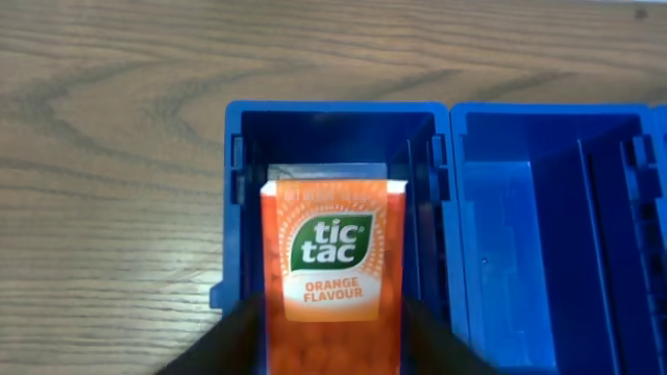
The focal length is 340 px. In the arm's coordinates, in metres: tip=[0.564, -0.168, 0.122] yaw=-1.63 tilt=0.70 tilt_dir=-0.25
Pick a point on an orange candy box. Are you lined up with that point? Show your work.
Orange candy box: pixel (330, 260)
Where the gripper would land if lowered straight down: (327, 313)
Offset right in the image: about -0.001 m
Offset up in the image: about 0.015 m
Image right, in the arm's axes = (cos(yaw), sin(yaw)) = (cos(-1.63), sin(-1.63)) = (-0.059, -0.998)
Image up, in the arm's axes = (-sin(yaw), cos(yaw)) = (0.998, -0.059)
Move = offset right * image right + offset up * image up = -0.001 * (-0.059, -0.998) + 0.015 * (0.998, -0.059) = (0.015, 0.000) m
Target = tip + move = (0.564, -0.168) + (0.015, 0.000) = (0.579, -0.168) m
Distance to move = sqrt(0.015^2 + 0.000^2) = 0.015 m
Lined up (within 0.02 m)? 0.015 < 0.02, so yes
